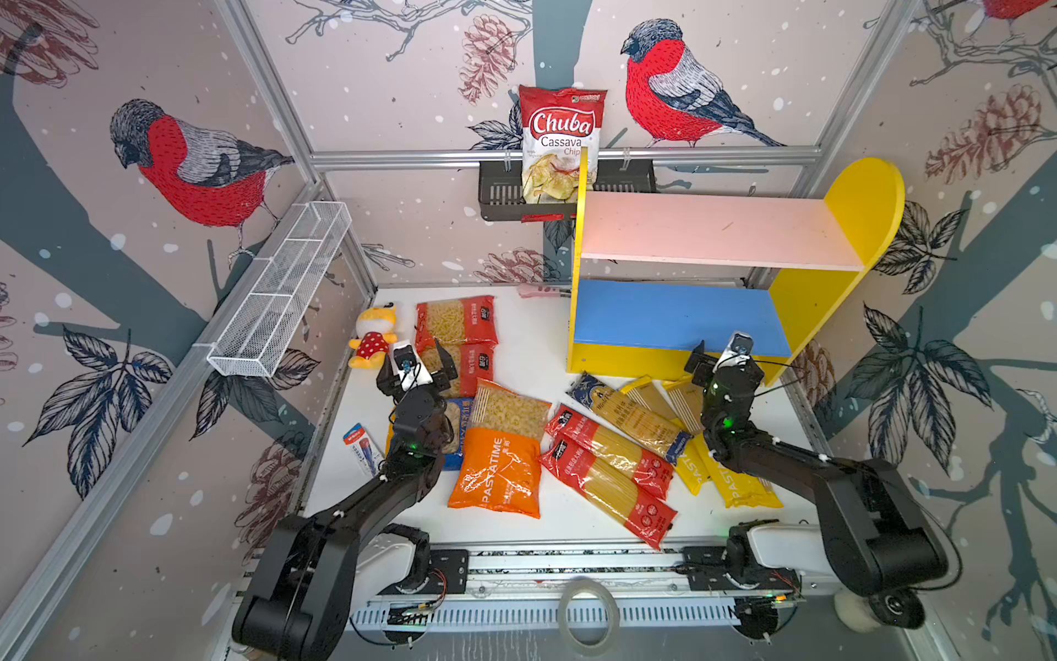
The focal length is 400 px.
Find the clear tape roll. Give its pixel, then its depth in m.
(584, 583), 0.738 m
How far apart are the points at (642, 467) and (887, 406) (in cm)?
49.1
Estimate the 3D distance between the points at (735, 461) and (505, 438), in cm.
44.0
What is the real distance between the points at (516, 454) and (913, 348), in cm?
76.8
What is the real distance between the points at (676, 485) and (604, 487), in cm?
16.1
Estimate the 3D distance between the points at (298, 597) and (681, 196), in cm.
88.4
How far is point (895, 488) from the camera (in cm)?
45.3
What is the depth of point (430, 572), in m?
0.74
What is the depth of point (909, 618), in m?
0.61
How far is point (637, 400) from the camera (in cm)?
95.4
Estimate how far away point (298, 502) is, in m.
0.89
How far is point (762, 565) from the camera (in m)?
0.62
